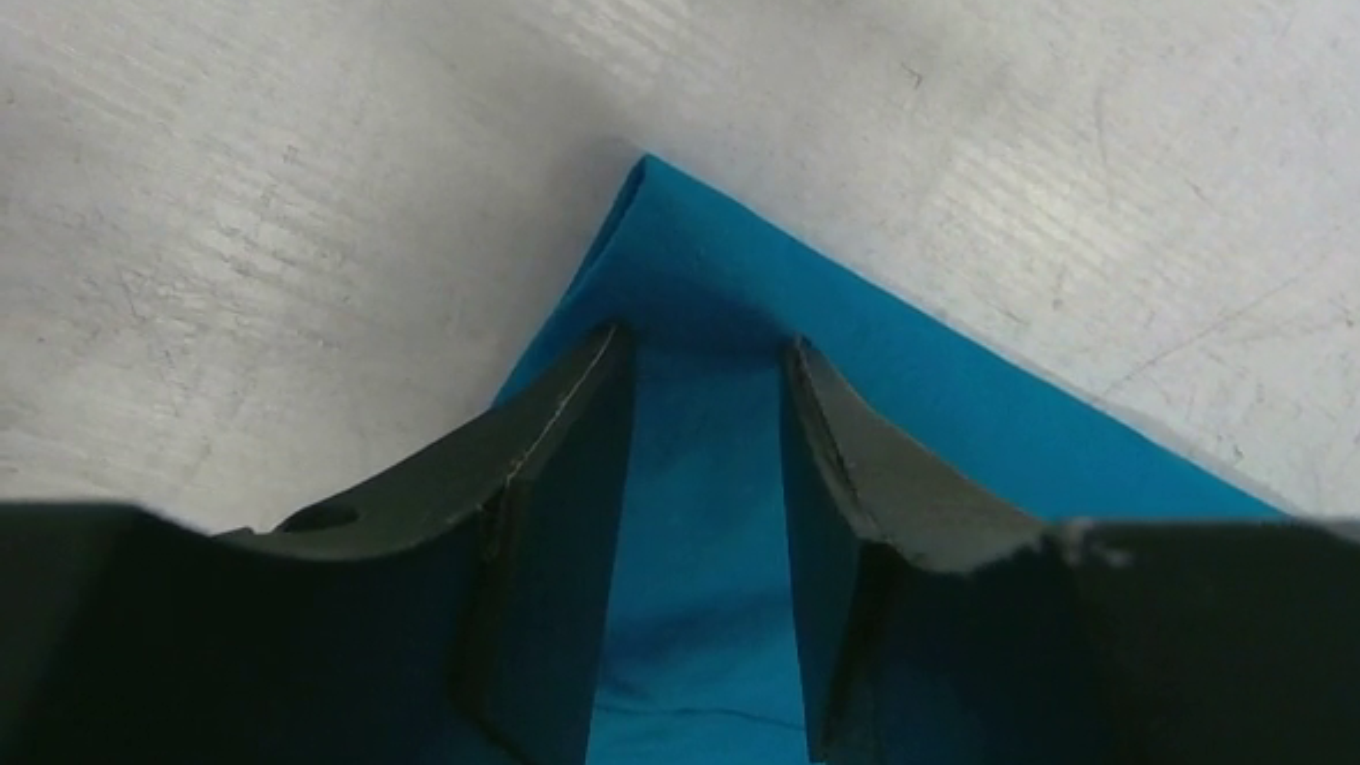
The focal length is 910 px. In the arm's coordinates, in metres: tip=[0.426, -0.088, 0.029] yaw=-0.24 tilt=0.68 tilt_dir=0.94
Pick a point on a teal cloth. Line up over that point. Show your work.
Teal cloth: pixel (708, 284)
Where the gripper would land: (686, 330)
Offset right in the image ≈ 0.004 m
Offset up in the image ≈ 0.008 m
Image right, in the arm's axes = (cos(yaw), sin(yaw)) = (cos(-0.24), sin(-0.24)) = (0.971, -0.238)
Image up, in the arm's axes = (-sin(yaw), cos(yaw)) = (0.238, 0.971)
Move = offset right × image right + offset up × image up = 0.004 × (0.971, -0.238) + 0.008 × (0.238, 0.971) = (0.006, 0.007) m
New position = tip + move = (0.426, -0.088) + (0.006, 0.007) = (0.432, -0.081) m
Distance to move = √(0.006² + 0.007²) = 0.009 m
Lined up to begin with (within 0.02 m)? 0.009 < 0.02, so yes
